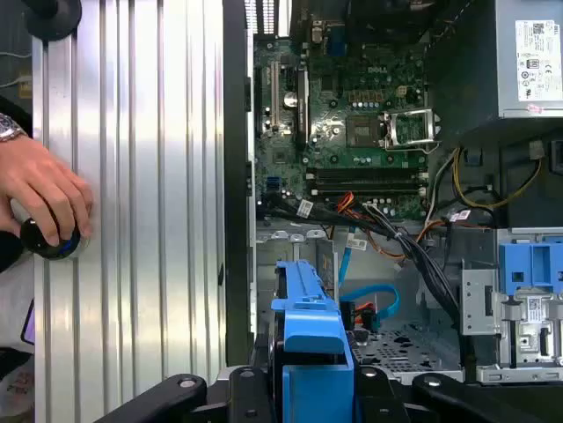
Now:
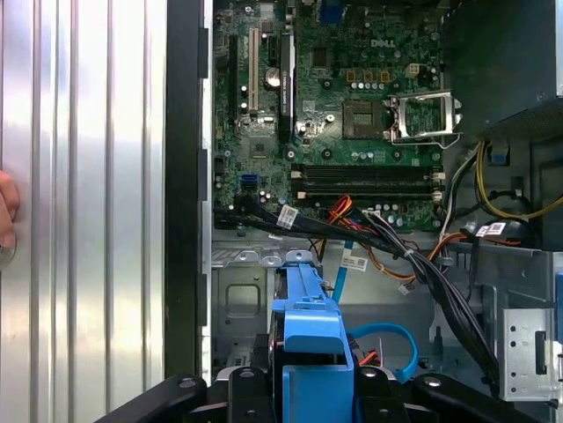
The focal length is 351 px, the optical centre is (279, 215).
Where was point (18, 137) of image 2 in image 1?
[90, 148]
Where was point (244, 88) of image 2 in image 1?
[267, 109]
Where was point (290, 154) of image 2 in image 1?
[305, 160]
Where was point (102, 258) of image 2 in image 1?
[156, 245]
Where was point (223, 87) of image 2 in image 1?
hidden
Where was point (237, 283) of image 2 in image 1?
[263, 263]
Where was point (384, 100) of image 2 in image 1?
[379, 116]
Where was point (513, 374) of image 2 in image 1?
[469, 316]
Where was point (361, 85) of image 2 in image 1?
[360, 104]
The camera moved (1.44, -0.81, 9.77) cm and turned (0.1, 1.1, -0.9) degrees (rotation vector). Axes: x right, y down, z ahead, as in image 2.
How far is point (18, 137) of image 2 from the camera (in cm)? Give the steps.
Match in image 1: (90, 148)
Lens distortion: small
With the camera's turn undone = (90, 148) rotated by (-0.1, -1.1, 0.9) degrees = (82, 145)
Shift in x = 82 - 18 = 64 px
Pixels from centre = 82 - 279 = -197 px
Depth = (focal length * move right - pixels from centre * move ahead) / shift = (351 * 1.44 - (-197) * 9.77) / 64 = (505.44 - (-1924.69)) / 64 = 2430.13 / 64 = 38.0 cm
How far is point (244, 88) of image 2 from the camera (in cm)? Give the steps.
Match in image 1: (267, 109)
Lens distortion: small
With the camera's turn undone = (267, 109) rotated by (-0.1, -1.1, 0.9) degrees = (262, 109)
Shift in y = 109 - 88 = 21 px
Pixels from centre = 109 - 215 = -106 px
Depth = (focal length * move down - pixels from centre * move ahead) / shift = (351 * (-0.81) - (-106) * 9.77) / 21 = (-284.31 - (-1035.62)) / 21 = 751.31 / 21 = 35.8 cm
